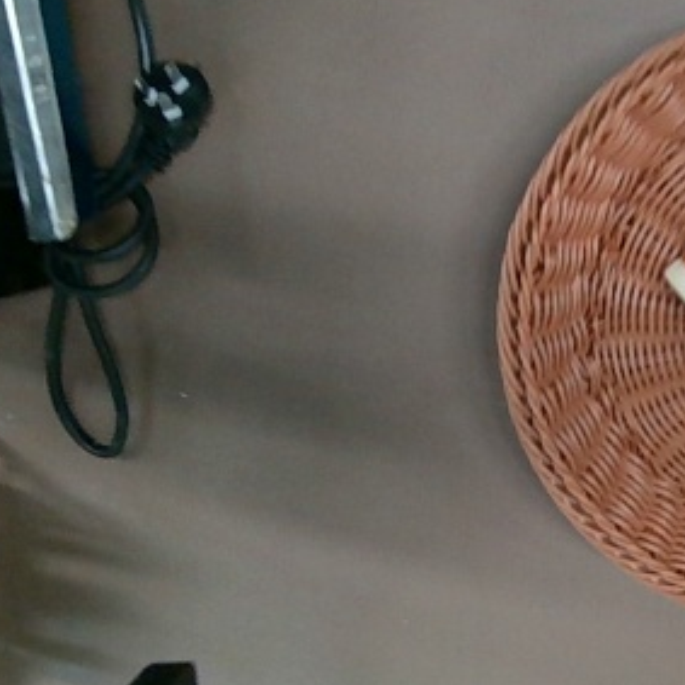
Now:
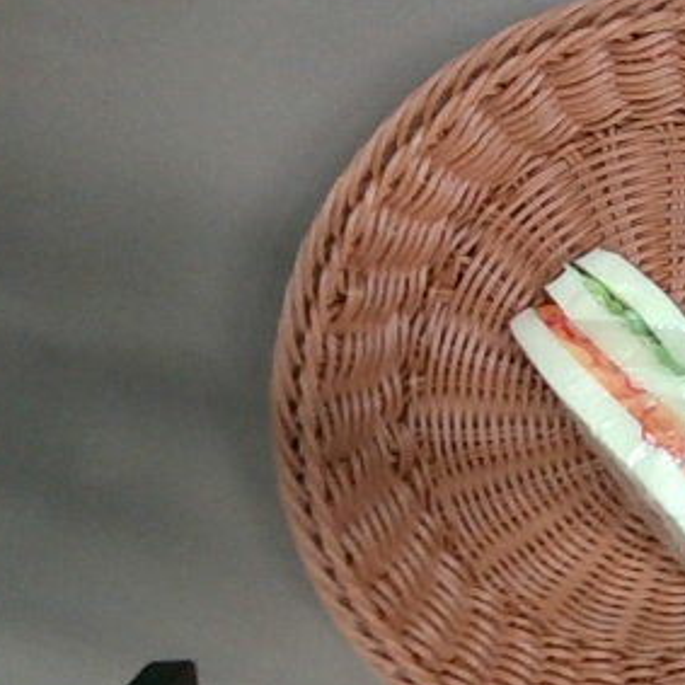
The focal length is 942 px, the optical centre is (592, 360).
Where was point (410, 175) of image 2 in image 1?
[582, 171]
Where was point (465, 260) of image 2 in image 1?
[626, 228]
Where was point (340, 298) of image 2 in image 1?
[539, 266]
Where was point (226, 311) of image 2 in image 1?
[453, 286]
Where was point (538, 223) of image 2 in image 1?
[679, 194]
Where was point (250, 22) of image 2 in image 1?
[452, 71]
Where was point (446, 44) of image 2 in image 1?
[596, 67]
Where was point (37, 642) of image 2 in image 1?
[340, 544]
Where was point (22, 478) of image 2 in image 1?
[320, 423]
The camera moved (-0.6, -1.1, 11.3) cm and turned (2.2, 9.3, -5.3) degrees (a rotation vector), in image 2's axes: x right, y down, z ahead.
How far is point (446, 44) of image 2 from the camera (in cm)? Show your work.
In image 1: (596, 67)
Lens distortion: small
Corrected for the turn = (596, 67) rotated by (-2.2, -9.3, 5.3) degrees = (468, 98)
Shift in y = 98 - 44 = 54 px
Pixels from centre = 98 - 360 = -262 px
Depth = (focal length × move down - pixels from centre × move ahead) / shift = (942 × (-1.1) - (-262) × 11.3) / 54 = (-1036.2 - (-2960.6)) / 54 = 1924.4 / 54 = 35.6 cm
